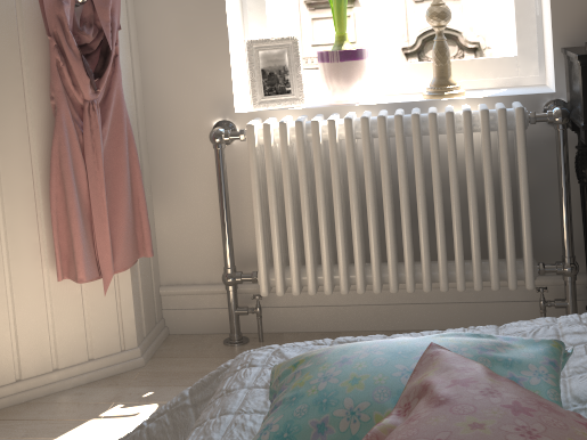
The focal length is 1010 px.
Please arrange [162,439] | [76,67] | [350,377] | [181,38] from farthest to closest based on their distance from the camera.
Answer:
1. [181,38]
2. [76,67]
3. [162,439]
4. [350,377]

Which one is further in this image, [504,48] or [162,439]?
[504,48]

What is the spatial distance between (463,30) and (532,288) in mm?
845

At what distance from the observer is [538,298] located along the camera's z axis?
3.07 m

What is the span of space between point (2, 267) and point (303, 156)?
0.90 metres

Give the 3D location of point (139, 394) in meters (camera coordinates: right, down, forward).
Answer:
(-0.42, 0.47, 2.77)

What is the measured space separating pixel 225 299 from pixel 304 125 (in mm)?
638

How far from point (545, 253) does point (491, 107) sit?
459mm

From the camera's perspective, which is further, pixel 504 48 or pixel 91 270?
pixel 504 48

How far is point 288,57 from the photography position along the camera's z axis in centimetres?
311

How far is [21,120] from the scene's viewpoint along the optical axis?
267cm

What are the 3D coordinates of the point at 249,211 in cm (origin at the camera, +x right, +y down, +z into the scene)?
(-14, -3, 314)

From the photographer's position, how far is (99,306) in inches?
114

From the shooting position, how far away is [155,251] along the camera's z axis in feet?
10.5

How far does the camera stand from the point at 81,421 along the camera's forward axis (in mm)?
2623

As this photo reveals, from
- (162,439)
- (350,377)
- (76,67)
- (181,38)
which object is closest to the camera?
(350,377)

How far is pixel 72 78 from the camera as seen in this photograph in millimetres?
2696

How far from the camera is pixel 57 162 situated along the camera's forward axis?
2.69 m

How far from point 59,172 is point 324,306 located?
0.95 meters

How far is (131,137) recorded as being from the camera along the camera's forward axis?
113 inches

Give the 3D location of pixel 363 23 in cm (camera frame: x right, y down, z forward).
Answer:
(23, -63, 322)

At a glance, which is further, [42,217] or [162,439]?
[42,217]

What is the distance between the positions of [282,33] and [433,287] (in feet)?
3.09
